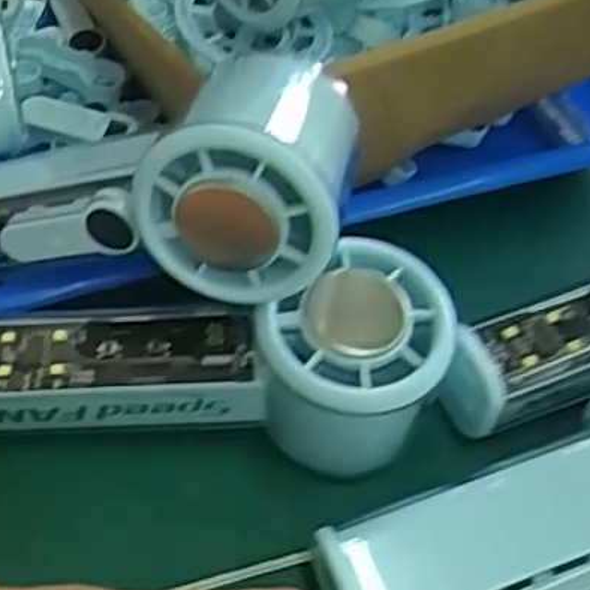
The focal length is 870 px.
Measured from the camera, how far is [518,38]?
305 millimetres

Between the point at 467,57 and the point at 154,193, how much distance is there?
0.13m

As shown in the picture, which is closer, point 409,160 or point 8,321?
point 8,321

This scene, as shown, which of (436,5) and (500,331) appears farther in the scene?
(436,5)

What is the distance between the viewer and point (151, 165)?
0.23 metres

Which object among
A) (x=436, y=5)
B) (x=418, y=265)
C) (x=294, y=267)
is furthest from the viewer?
(x=436, y=5)

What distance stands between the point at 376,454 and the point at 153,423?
0.07 m

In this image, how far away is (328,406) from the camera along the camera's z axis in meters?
0.25

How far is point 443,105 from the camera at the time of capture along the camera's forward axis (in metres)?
0.33

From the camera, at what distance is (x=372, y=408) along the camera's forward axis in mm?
246

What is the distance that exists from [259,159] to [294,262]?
0.03 m

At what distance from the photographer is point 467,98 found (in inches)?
13.00

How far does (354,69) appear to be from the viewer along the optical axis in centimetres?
28.1

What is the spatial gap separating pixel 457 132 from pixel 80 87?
157 millimetres

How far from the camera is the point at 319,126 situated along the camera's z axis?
0.778ft

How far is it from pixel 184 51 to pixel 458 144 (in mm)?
132

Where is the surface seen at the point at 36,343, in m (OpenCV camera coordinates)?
(-0.079, 0.015, 0.264)

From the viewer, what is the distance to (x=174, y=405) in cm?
26.9

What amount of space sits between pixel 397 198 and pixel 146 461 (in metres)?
0.13

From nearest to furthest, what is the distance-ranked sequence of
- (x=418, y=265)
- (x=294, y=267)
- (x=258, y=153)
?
(x=258, y=153) → (x=294, y=267) → (x=418, y=265)

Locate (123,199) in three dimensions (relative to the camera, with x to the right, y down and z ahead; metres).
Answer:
(-0.051, -0.028, 0.252)

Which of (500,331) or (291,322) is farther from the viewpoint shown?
(500,331)

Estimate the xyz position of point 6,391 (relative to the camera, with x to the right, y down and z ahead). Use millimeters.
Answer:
(-86, 29, 256)
